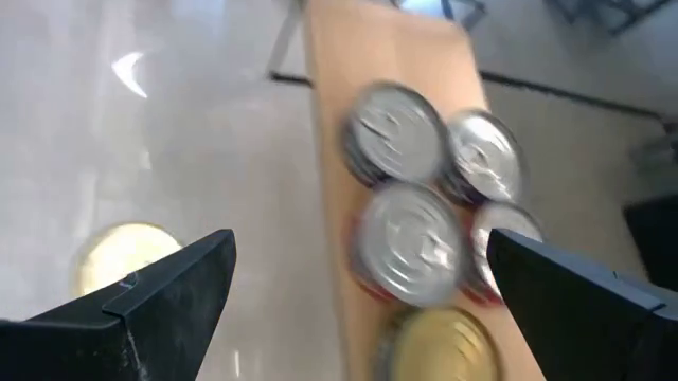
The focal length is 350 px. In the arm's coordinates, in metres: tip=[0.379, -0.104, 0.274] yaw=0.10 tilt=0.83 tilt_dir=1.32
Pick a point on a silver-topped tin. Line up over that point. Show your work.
Silver-topped tin: at (394, 131)
Going straight down, the gripper lands at: (249, 311)
Offset right in the image ≈ 0.074 m
Offset up in the image ≈ 0.122 m
Image right, in the arm's axes = (cos(yaw), sin(yaw)) = (cos(0.10), sin(0.10)) = (0.995, 0.100)
Image up, in the arm's axes = (-sin(yaw), cos(yaw)) = (-0.100, 0.995)
Move = offset right × image right + offset up × image up = 0.074 × (0.995, 0.100) + 0.122 × (-0.100, 0.995) = (0.061, 0.129) m
Goal = tip + move = (0.379, -0.104) + (0.061, 0.129) = (0.440, 0.025) m
Length of the move = √(0.061² + 0.129²) = 0.143 m
Lined up before the move (within 0.02 m)? 0.143 ≥ 0.02, so no
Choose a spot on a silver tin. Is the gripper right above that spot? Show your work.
Silver tin: at (410, 239)
Going straight down, the gripper lands at: (249, 311)
Offset right in the image ≈ 0.081 m
Offset up in the image ≈ 0.038 m
Image right, in the arm's axes = (cos(yaw), sin(yaw)) = (cos(0.10), sin(0.10)) = (0.995, 0.100)
Image up, in the arm's axes = (-sin(yaw), cos(yaw)) = (-0.100, 0.995)
Move = offset right × image right + offset up × image up = 0.081 × (0.995, 0.100) + 0.038 × (-0.100, 0.995) = (0.077, 0.046) m
Goal = tip + move = (0.379, -0.104) + (0.077, 0.046) = (0.456, -0.058) m
Length of the move = √(0.077² + 0.046²) = 0.090 m
Lined up (within 0.02 m)? 0.090 ≥ 0.02, so no
